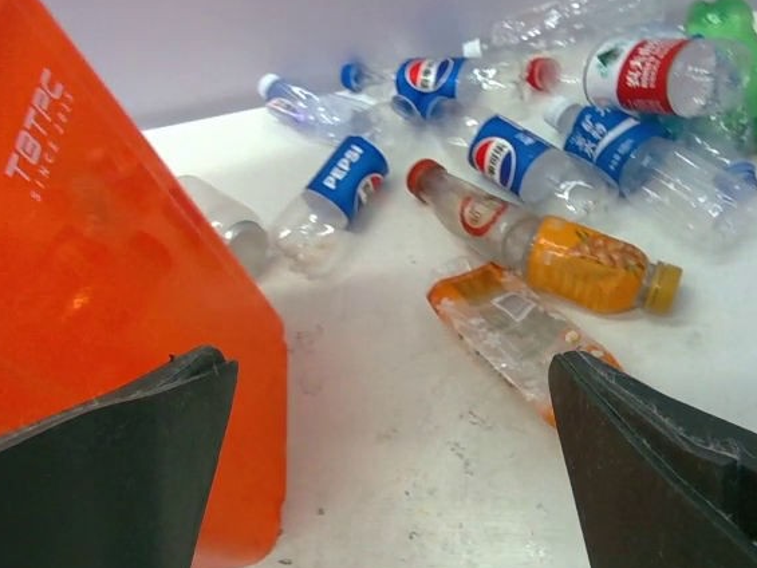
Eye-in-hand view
> Which direction of camera yaw, right or left, would bring the bottle at (x=576, y=265) closer to the middle of the image?
right
> Which side of the frame should the arm head for if it wants to avoid the bin at (x=39, y=272): left or right?
right
> Compared with the bottle at (x=576, y=265), which side edge of the frame is the cap at (x=426, y=165) closer to, left or right?
left
